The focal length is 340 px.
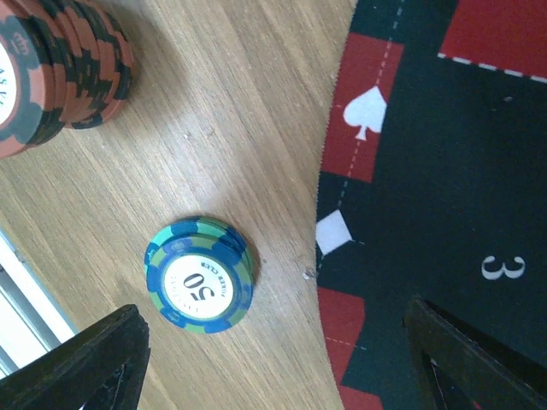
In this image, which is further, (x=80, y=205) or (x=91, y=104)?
(x=80, y=205)

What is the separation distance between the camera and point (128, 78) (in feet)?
0.343

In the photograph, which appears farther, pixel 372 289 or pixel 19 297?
pixel 19 297

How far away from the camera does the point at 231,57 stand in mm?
107

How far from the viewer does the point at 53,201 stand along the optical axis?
130mm

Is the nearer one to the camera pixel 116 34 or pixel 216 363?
pixel 116 34

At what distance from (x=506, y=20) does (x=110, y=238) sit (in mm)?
151

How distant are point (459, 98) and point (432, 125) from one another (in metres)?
0.011

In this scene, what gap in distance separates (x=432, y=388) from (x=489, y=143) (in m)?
0.073

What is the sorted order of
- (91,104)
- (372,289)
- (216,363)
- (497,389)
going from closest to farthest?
(497,389), (91,104), (372,289), (216,363)

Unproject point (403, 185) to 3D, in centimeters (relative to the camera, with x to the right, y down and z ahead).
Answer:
(4.2, -0.7, 11.0)

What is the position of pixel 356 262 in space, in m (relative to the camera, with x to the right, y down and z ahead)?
(0.029, 0.020, 0.119)

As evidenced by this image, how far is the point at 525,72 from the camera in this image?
96 mm

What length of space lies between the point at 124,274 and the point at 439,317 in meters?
0.115

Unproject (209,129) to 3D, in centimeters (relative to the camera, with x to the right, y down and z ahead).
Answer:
(-2.2, -2.6, 11.5)

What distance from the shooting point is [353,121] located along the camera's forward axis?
0.106 metres

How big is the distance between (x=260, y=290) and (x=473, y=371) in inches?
3.10

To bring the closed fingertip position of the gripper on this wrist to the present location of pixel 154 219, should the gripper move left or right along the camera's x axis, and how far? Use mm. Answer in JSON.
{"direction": "left", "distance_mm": 46}

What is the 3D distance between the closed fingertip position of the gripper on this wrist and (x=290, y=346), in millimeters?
47

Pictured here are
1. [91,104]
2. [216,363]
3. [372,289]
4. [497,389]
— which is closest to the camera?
[497,389]

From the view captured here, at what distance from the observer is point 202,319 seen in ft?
0.410

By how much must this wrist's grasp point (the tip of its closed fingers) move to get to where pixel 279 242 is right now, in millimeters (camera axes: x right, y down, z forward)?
(1, -20, 28)

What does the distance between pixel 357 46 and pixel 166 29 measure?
61 millimetres

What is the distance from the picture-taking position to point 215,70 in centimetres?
10.9

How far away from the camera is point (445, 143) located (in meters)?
0.104

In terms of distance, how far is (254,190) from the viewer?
0.119 meters

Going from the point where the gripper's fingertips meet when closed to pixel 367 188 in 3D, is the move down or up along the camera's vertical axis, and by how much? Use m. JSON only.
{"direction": "up", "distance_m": 0.039}
